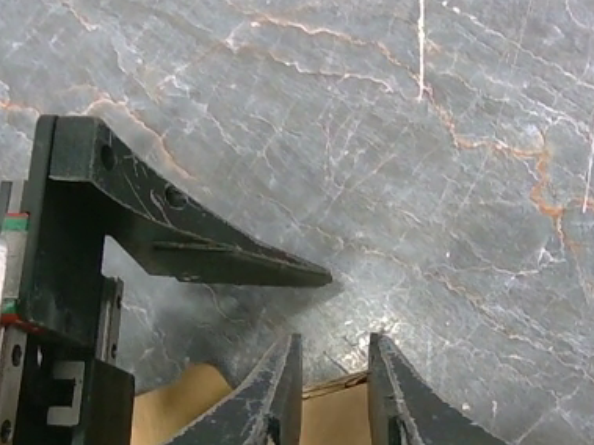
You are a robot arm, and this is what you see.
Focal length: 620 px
What distance is the spot at (218,425) from the camera at? [m] Answer: 0.092 m
From this vantage point, how far off is the spot at (405,107)? [m] Answer: 0.284 m
Compute the depth of the spot at (336,412) in camera coordinates. [m] Answer: 0.247 m
What is the depth value of the spot at (403,91)? [m] Answer: 0.287 m
